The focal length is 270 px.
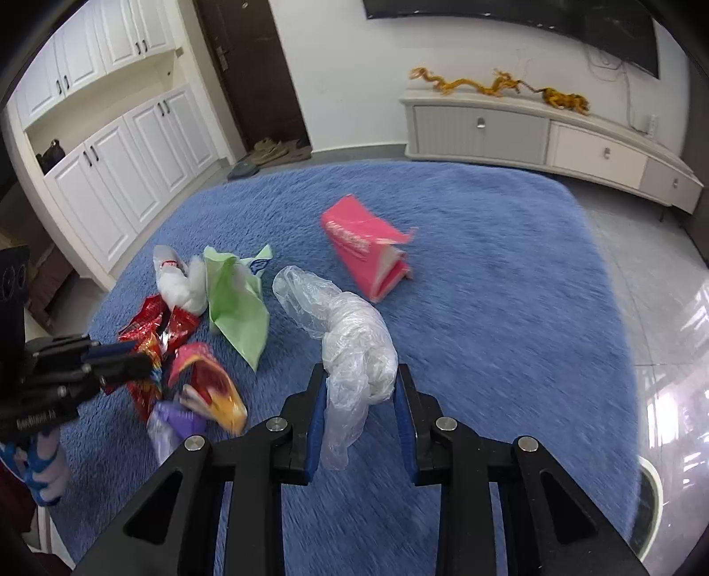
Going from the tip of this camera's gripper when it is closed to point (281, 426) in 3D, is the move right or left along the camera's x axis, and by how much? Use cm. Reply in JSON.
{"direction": "left", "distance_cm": 2.5}

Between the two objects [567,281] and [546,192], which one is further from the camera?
[546,192]

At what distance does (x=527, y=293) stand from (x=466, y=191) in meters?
0.127

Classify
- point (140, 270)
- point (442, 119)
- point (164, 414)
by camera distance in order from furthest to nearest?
point (442, 119)
point (140, 270)
point (164, 414)

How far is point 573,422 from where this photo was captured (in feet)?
0.328

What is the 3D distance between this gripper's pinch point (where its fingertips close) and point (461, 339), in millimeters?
61

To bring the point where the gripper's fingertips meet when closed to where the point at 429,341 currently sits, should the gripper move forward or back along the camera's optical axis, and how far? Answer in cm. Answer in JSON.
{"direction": "forward", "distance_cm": 2.0}

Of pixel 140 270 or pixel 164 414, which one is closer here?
pixel 164 414

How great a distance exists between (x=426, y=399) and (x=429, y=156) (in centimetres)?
120.8

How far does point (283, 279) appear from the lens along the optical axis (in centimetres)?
15.0

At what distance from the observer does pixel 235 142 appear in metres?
1.922

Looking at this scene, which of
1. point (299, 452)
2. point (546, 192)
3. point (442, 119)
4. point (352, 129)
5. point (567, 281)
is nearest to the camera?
point (299, 452)

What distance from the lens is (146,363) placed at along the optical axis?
13.5cm

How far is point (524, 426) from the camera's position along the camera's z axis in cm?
10.8

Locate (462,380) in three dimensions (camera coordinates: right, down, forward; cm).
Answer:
(5.3, 4.1, 13.2)

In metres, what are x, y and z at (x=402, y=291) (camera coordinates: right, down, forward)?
(0.027, -0.007, 0.175)

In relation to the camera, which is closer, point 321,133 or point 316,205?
point 316,205

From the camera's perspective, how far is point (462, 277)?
6.79 inches

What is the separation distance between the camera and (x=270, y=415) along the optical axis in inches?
5.47

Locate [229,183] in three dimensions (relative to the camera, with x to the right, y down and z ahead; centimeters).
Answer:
(-21.0, -19.1, 37.4)

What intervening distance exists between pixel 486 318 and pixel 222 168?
2541mm

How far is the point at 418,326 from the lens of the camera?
15.7cm

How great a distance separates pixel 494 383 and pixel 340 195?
0.222 meters

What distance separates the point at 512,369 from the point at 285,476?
0.122 metres

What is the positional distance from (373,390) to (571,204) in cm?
26.4

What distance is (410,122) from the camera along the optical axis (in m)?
0.946

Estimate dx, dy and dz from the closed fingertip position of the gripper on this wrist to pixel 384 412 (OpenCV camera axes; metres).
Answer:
(0.011, 0.019, 0.001)
